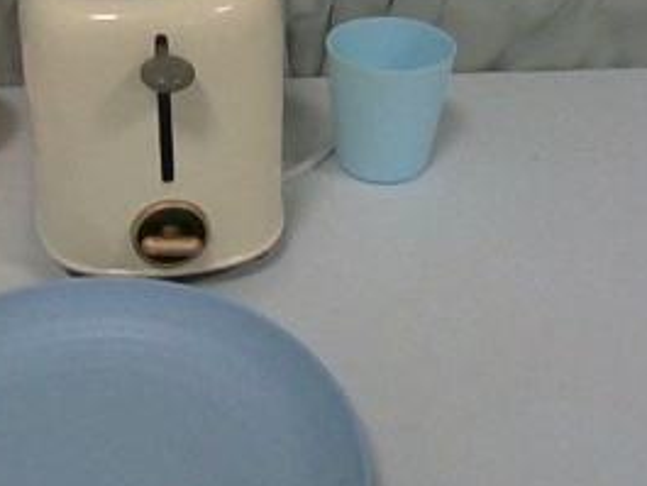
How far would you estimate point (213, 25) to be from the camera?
435 mm

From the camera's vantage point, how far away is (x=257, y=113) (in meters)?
0.473

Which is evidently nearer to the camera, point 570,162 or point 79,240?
point 79,240

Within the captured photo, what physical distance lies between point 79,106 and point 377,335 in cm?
19.0

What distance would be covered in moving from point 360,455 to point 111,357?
0.441ft

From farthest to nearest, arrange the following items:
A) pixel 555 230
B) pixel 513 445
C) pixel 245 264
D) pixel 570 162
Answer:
pixel 570 162
pixel 555 230
pixel 245 264
pixel 513 445

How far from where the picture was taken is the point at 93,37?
0.423 metres

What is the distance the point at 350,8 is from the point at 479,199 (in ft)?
0.540

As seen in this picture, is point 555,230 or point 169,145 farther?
point 555,230

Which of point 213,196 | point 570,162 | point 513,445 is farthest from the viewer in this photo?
point 570,162

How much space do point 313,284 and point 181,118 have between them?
132 mm

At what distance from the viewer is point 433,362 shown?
49.8cm

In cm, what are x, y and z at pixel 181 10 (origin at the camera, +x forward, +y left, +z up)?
(42.9, 6.4, 10.5)

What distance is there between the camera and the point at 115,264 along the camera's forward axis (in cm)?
50.7

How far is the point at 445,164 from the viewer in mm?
653

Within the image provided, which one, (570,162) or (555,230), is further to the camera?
(570,162)

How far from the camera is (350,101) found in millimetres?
590

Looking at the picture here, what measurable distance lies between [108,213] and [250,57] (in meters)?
0.109

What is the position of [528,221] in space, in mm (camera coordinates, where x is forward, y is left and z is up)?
(604, -119, 15)

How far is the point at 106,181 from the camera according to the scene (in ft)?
1.551

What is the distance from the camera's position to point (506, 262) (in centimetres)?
57.0

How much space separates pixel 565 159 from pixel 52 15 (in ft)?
1.215

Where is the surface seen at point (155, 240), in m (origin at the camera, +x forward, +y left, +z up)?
(0.493, 0.086, 0.001)
